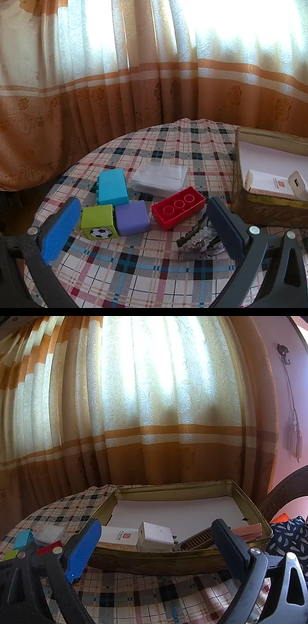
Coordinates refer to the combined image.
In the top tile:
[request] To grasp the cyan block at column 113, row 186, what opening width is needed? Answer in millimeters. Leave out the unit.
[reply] 42
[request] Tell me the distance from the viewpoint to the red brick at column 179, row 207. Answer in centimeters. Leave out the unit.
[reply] 17.1
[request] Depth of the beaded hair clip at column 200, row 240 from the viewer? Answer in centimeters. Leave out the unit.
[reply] 11.9
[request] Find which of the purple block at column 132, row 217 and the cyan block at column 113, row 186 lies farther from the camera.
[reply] cyan block
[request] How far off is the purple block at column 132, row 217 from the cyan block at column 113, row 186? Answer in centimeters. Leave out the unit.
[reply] 5.3
